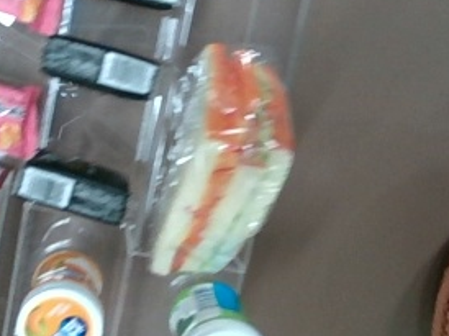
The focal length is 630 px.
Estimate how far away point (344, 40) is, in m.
0.554
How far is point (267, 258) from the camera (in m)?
0.588
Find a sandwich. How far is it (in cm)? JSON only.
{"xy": [218, 159], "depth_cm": 30.9}
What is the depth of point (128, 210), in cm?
47.5
